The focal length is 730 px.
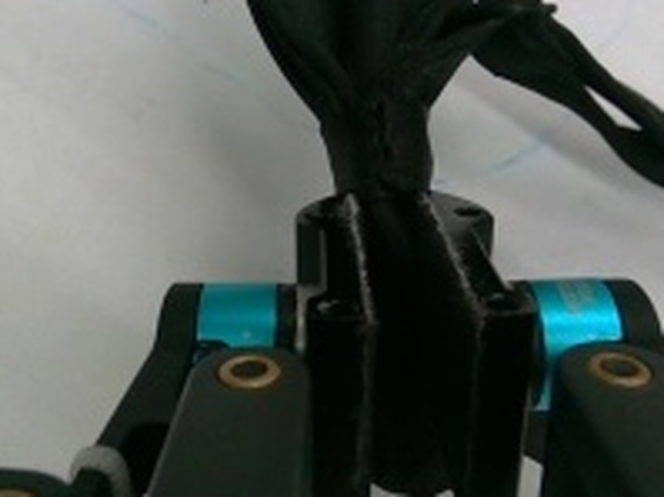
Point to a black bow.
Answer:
(365, 15)

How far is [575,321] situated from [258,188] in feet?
0.240

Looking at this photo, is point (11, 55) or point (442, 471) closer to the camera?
point (442, 471)

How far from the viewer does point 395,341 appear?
9.5 centimetres

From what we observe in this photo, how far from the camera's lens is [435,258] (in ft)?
0.296

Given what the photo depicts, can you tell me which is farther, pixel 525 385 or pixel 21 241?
pixel 21 241

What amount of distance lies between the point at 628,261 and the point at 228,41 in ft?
0.298

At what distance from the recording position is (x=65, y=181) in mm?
135

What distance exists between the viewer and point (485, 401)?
0.264 ft

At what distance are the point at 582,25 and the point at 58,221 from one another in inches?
4.52

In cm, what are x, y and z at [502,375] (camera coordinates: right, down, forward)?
(1.8, 1.4, 8.0)

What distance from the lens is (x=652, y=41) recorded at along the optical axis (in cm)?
15.6

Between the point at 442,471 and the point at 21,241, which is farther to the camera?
the point at 21,241

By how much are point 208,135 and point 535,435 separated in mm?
85

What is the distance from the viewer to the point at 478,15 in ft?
0.307

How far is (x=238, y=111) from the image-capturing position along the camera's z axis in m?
0.142

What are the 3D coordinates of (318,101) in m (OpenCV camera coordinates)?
(-0.002, -0.019, 0.094)

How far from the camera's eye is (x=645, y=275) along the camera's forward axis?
0.143 metres
